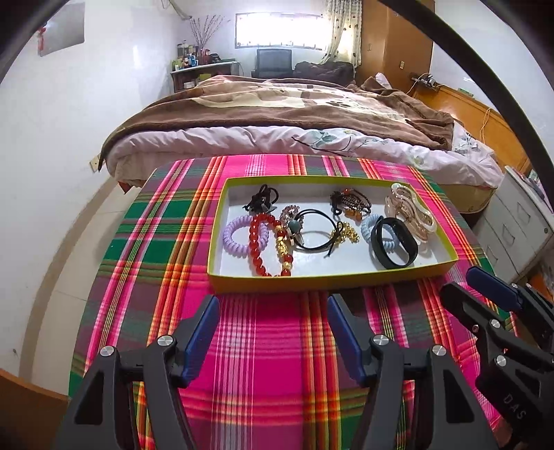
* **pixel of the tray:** x=322, y=281
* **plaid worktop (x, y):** x=145, y=249
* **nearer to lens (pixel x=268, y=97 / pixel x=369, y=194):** pixel x=369, y=194
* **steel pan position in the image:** not in this picture
